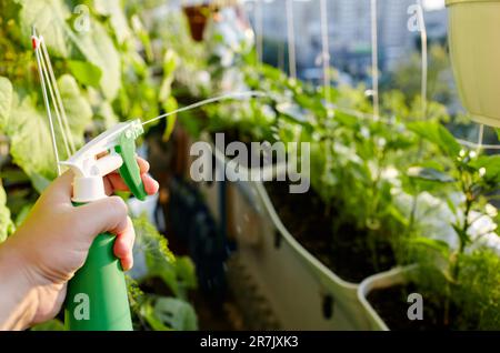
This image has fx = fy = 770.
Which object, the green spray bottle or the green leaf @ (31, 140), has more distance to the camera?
The green leaf is further.
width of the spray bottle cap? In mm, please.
111 mm wide.
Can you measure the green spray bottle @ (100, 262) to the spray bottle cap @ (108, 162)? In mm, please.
Straight line: 113 mm.
